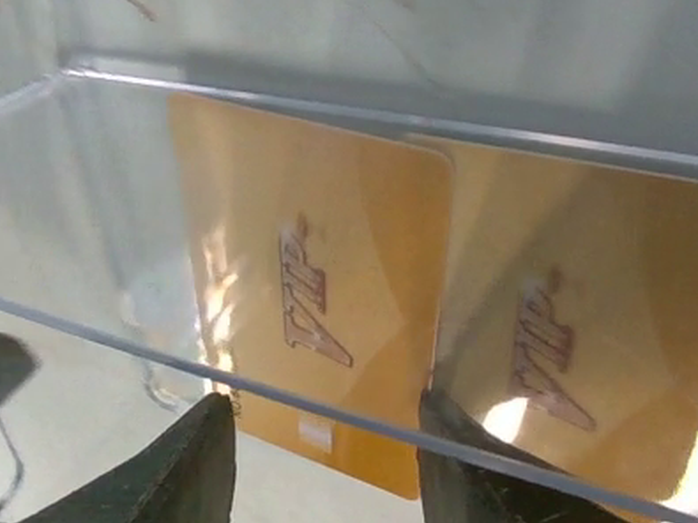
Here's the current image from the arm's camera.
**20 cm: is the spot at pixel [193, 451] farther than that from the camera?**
no

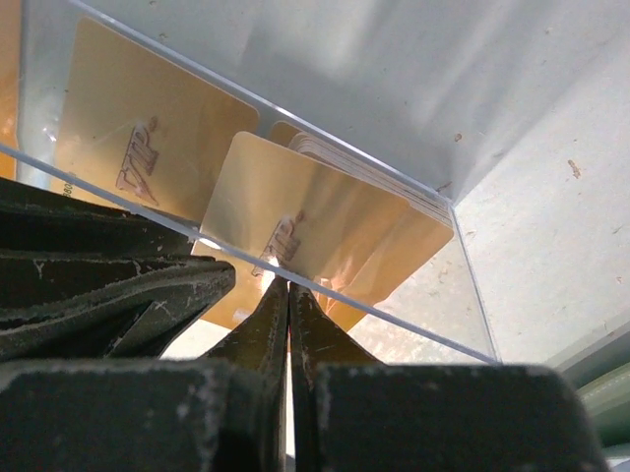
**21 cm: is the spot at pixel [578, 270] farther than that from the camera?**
no

